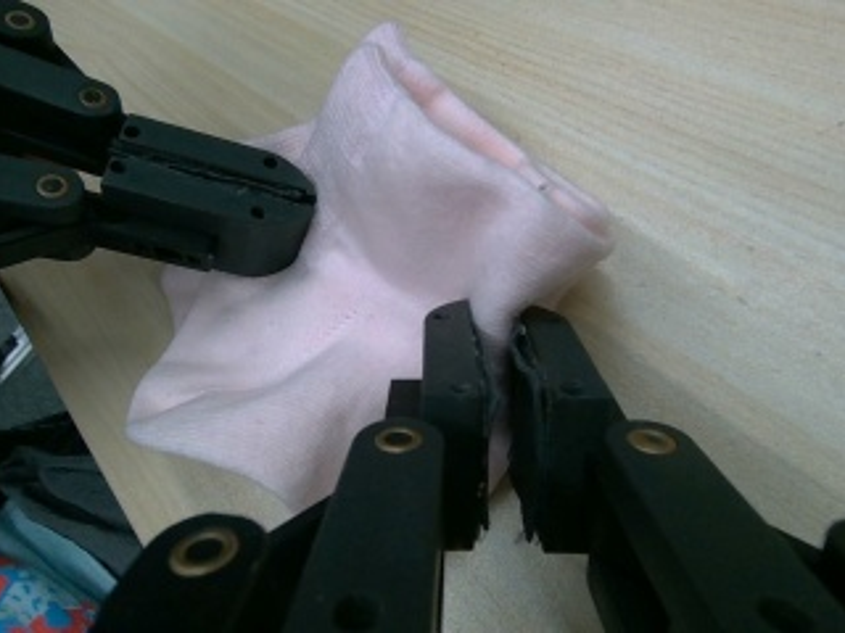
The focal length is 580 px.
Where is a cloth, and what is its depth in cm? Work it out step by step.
Pixel: (452, 222)
Edges: (182, 453), (495, 132)
Span in pixels = sqrt((495 - 182)^2 + (453 - 132)^2) = 448 px
True span: about 7.1 cm
Distance = focal length * true span / span in pixels = 580 * 7.1 / 448 = 9.2 cm
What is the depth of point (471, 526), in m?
0.073
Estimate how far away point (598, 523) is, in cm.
7.0
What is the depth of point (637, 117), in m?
0.127
